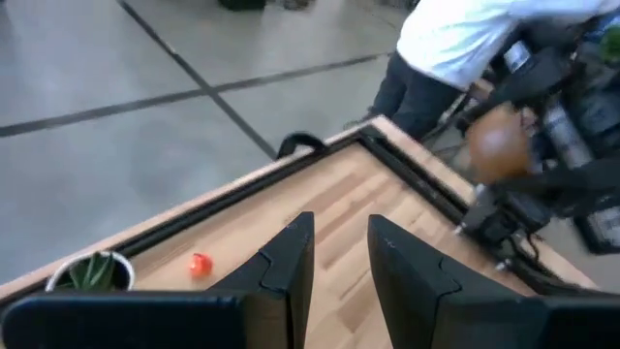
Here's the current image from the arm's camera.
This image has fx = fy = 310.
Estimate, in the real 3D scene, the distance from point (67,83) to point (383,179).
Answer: approximately 1.97 m
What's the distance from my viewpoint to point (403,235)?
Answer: approximately 0.09 m
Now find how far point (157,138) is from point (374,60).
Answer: approximately 2.74 m
